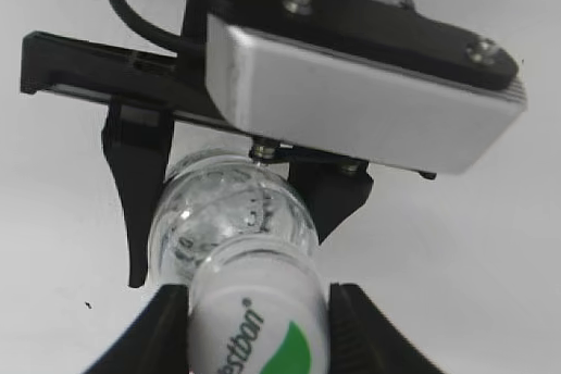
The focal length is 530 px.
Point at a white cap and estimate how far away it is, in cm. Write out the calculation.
Pixel: (259, 352)
Edges: (188, 336), (327, 336)
Apparent span = 327 − 188 = 139 px
Real span ≈ 2.9 cm
Distance = focal length × real span / apparent span = 530 × 2.9 / 139 = 11.1 cm
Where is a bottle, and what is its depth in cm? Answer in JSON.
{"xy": [237, 201], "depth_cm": 17.0}
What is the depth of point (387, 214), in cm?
29.5
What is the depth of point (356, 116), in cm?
11.8
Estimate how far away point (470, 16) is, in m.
0.283
